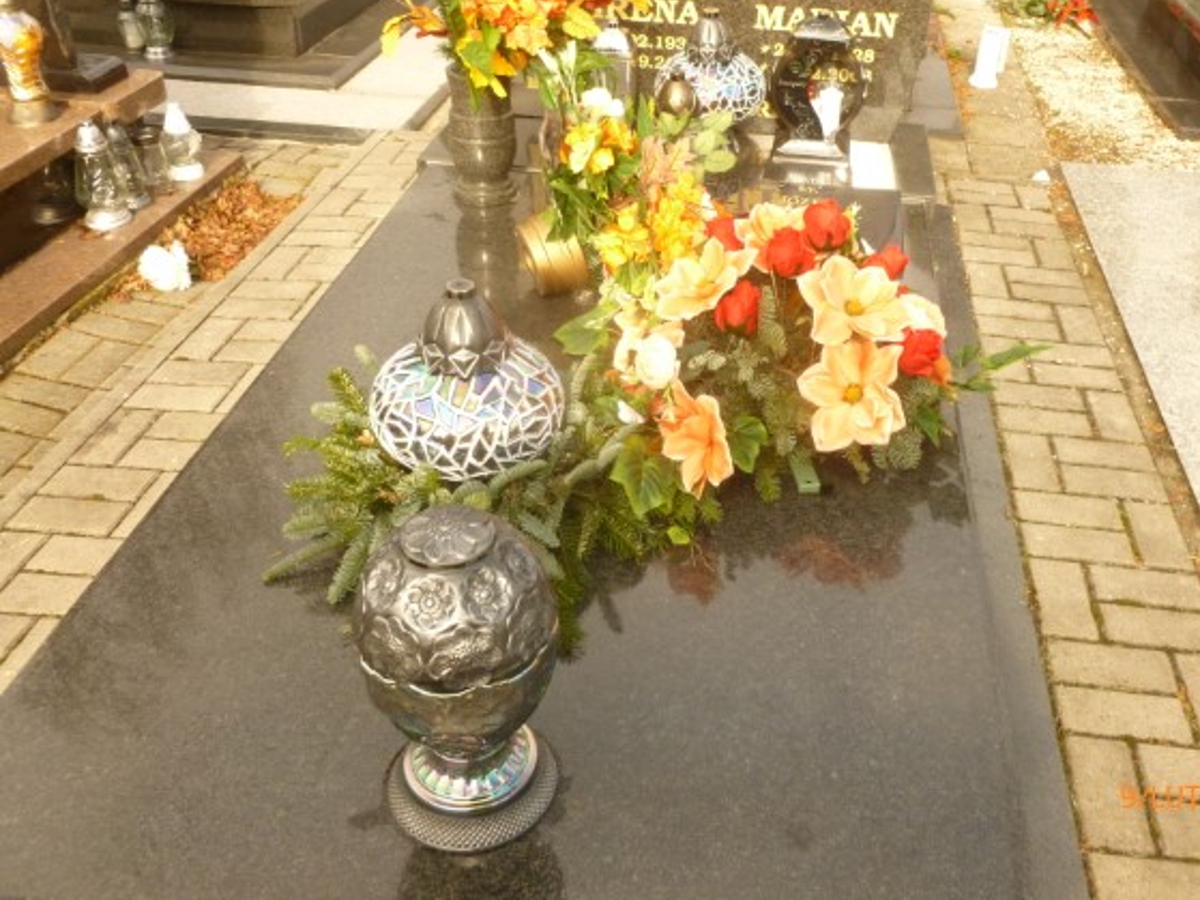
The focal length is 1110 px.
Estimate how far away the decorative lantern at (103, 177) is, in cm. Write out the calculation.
Opposite edges: (85, 121), (113, 231)
Real size ≈ 30.0 cm
Size in pixels = sqrt((113 - 85)^2 + (231 - 121)^2) = 114 px
Depth = focal length * real size / size in pixels = 1110 * 30.0 / 114 = 292.1 cm
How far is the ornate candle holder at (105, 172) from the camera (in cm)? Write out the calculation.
Opposite edges: (84, 122), (112, 231)
Real size ≈ 30.0 cm
Size in pixels = sqrt((112 - 84)^2 + (231 - 122)^2) = 113 px
Depth = focal length * real size / size in pixels = 1110 * 30.0 / 113 = 294.7 cm
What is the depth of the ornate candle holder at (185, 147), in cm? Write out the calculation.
Opposite edges: (177, 102), (184, 183)
Real size ≈ 23.7 cm
Size in pixels = sqrt((184 - 177)^2 + (183 - 102)^2) = 81 px
Depth = focal length * real size / size in pixels = 1110 * 23.7 / 81 = 324.8 cm
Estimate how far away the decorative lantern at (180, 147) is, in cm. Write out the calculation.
Opposite edges: (177, 102), (185, 183)
Real size ≈ 23.8 cm
Size in pixels = sqrt((185 - 177)^2 + (183 - 102)^2) = 81 px
Depth = focal length * real size / size in pixels = 1110 * 23.8 / 81 = 326.1 cm
